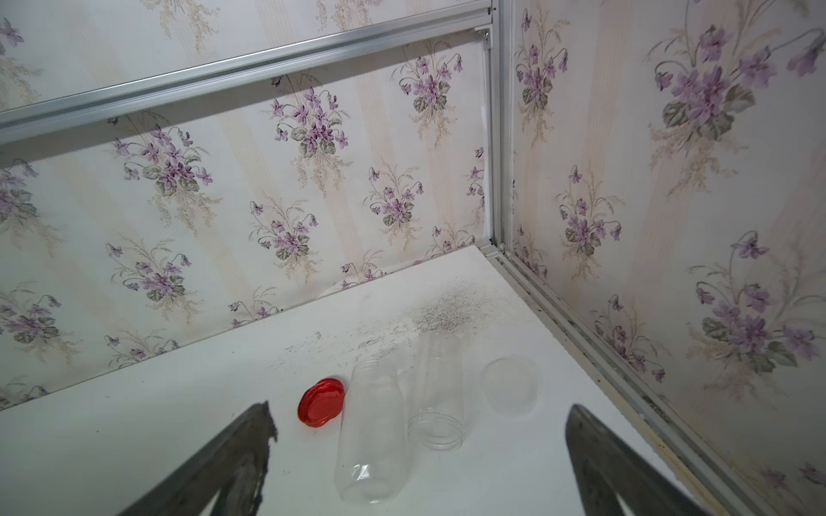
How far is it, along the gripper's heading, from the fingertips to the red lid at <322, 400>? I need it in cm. Moving straight along its axis, the tool tip reaches the level of the red lid at <322, 400> after 21.9 cm.
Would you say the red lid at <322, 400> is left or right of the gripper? With respect to the fingers, the red lid at <322, 400> is located on the left.
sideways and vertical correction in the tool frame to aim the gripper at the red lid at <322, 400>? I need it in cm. In the tool frame, pointing the fingers straight at the red lid at <322, 400> calls for a shift of 13.5 cm left and 26.6 cm down.
